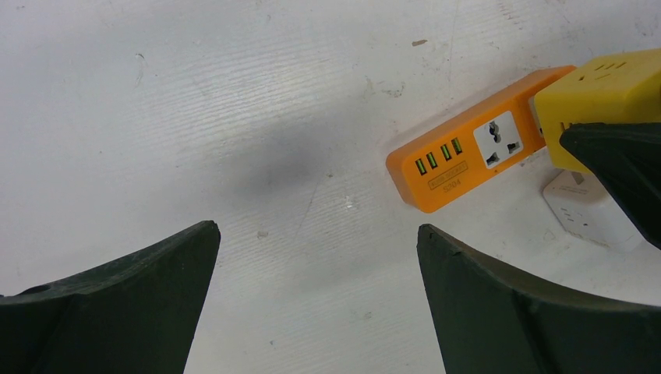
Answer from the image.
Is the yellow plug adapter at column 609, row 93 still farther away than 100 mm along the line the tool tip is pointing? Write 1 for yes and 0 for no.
0
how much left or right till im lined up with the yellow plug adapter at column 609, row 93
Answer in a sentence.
The left/right gap between the gripper fingers and the yellow plug adapter at column 609, row 93 measures 155 mm right.
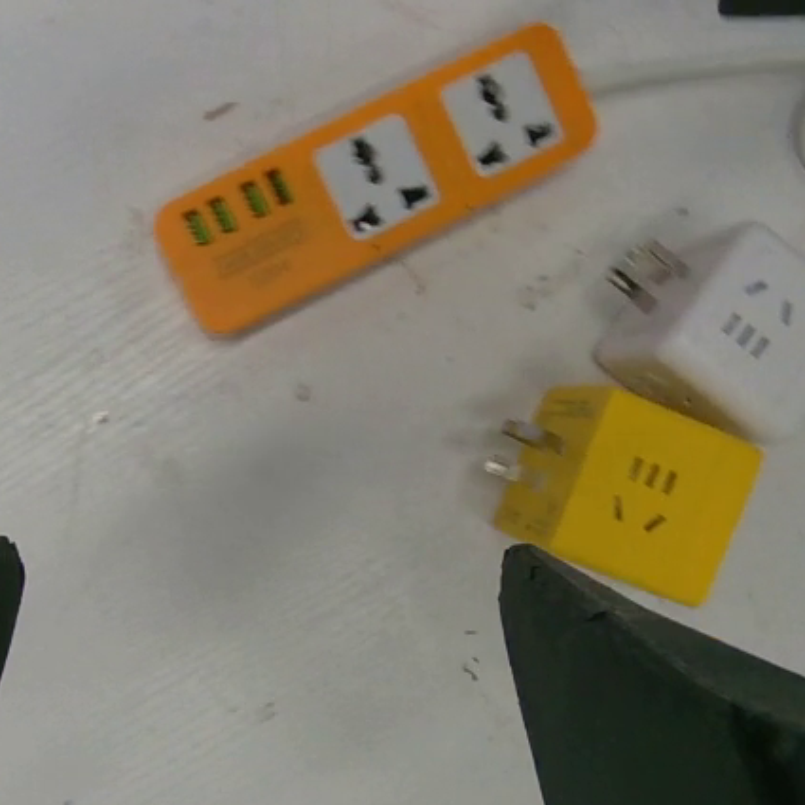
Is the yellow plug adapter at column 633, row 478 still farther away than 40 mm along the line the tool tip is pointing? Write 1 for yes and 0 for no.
1
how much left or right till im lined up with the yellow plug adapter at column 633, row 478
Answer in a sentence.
The left/right gap between the gripper fingers and the yellow plug adapter at column 633, row 478 measures 118 mm right.
